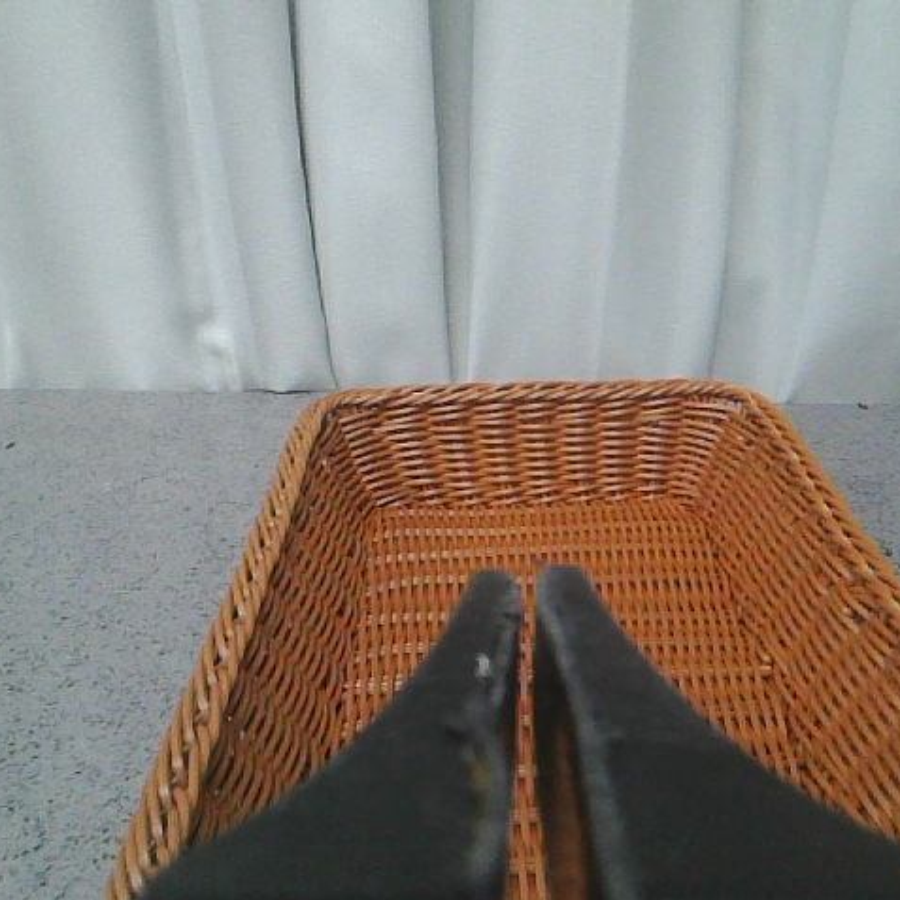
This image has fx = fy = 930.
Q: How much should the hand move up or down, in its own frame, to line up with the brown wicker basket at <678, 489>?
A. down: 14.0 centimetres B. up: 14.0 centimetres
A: A
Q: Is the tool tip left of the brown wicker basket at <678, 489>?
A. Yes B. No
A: A
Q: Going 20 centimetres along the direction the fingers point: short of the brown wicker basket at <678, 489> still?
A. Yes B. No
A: A
